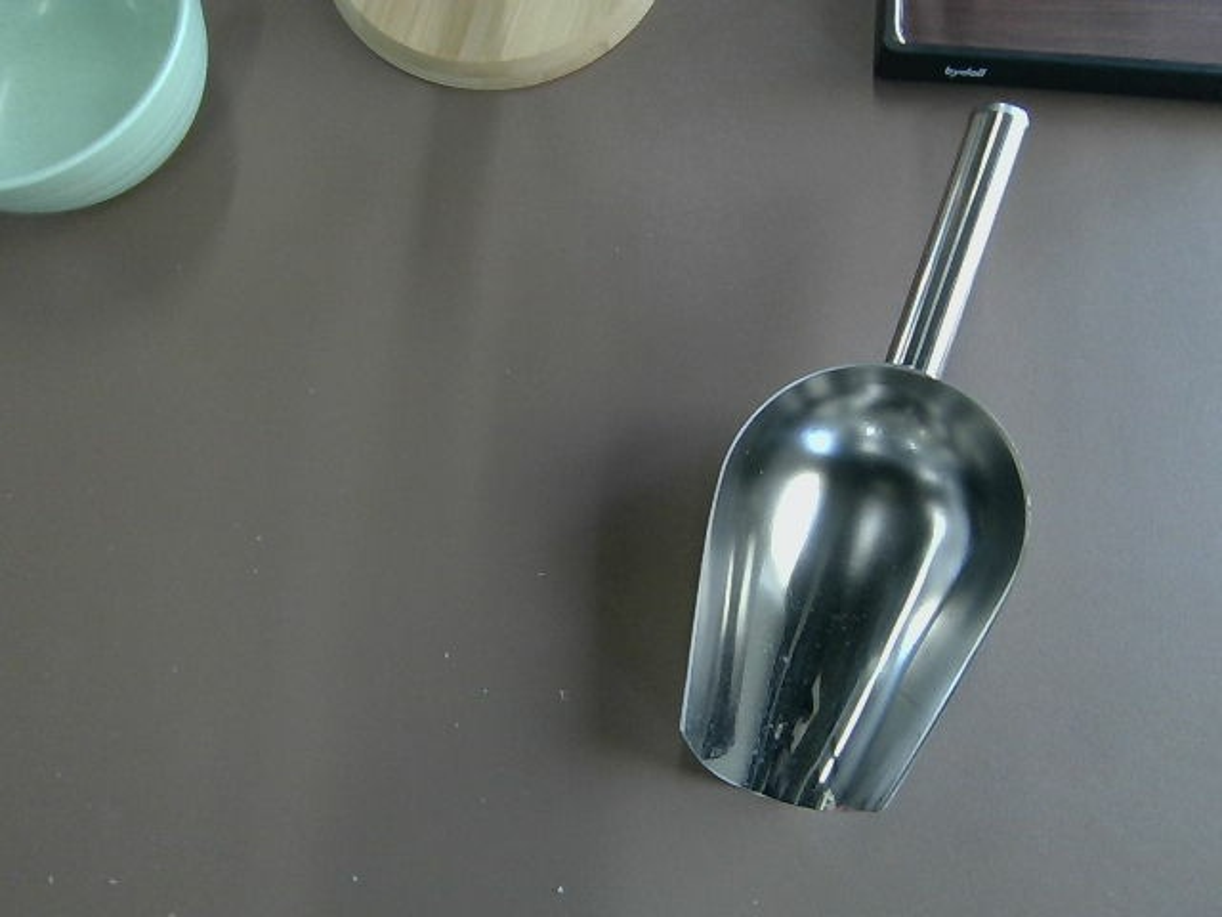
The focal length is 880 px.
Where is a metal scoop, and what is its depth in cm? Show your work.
Position in the image: (860, 583)
Opposite edges: (749, 419), (1022, 482)
Size in the image = √((1022 - 749)² + (482 - 419)²) = 280 px
Actual size ≈ 8.6 cm
Depth = focal length × actual size / size in the image = 880 × 8.6 / 280 = 27.0 cm
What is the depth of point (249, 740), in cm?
31.2
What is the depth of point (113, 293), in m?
0.350
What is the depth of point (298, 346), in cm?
34.1
